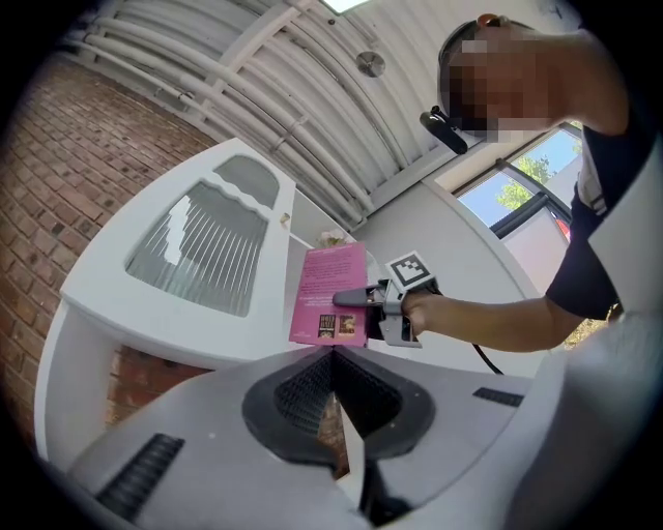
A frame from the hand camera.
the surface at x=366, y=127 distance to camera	1.30 m
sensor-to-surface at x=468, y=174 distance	1.42 m
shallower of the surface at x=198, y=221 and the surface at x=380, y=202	The surface at x=198, y=221
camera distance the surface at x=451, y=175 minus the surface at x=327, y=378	1.34 m
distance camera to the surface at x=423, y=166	1.49 m
